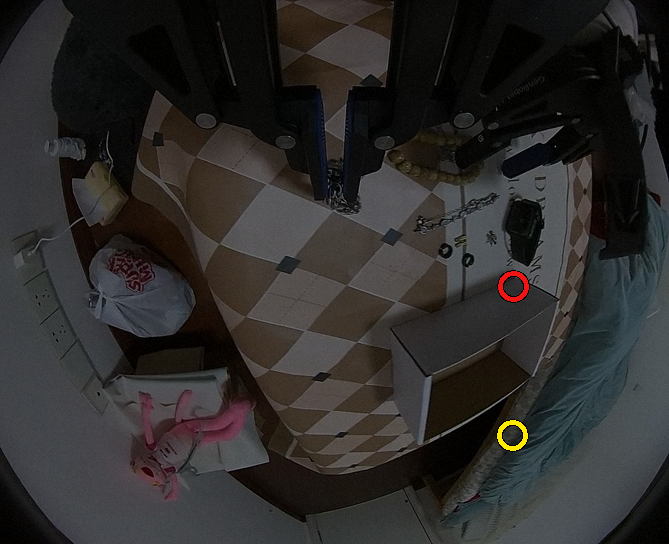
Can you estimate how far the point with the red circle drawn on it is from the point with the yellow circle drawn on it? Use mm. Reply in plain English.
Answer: The distance separating the point with the yellow circle drawn on it and the point with the red circle drawn on it is roughly 752 mm.
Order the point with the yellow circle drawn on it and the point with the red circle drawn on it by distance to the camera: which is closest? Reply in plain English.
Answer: Of the point with the yellow circle drawn on it and the point with the red circle drawn on it, the one in front from the camera's view is the point with the red circle drawn on it.
